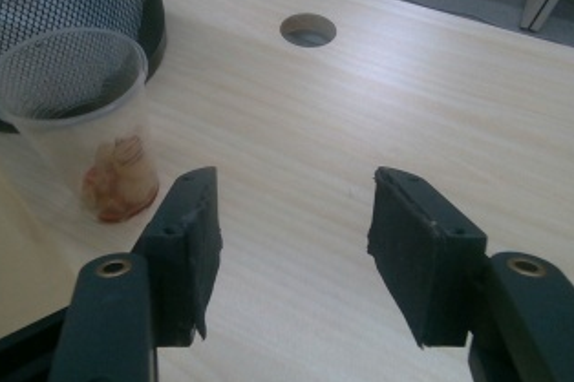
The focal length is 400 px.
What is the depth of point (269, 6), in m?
0.372
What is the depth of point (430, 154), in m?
0.275
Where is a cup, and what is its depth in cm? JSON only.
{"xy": [66, 81], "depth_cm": 22.3}
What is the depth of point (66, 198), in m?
0.254
